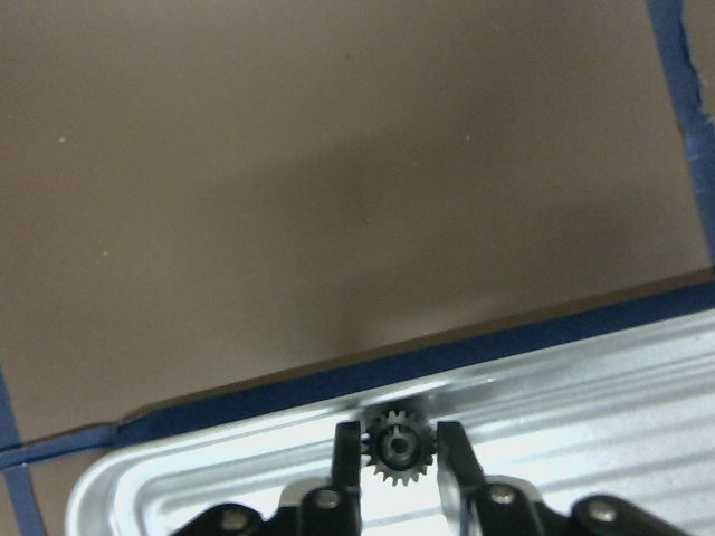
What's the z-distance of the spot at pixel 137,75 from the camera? Estimated at 17.2 cm.
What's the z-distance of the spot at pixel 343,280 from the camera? Estimated at 16.6 cm.
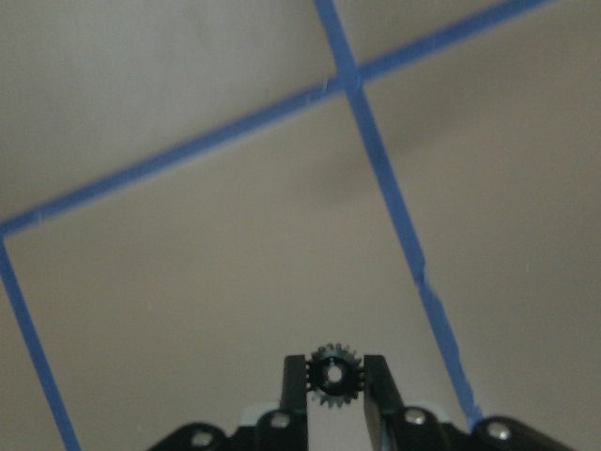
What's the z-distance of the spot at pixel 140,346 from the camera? Estimated at 26.9 cm.
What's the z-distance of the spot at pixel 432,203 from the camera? Estimated at 24.0 cm.
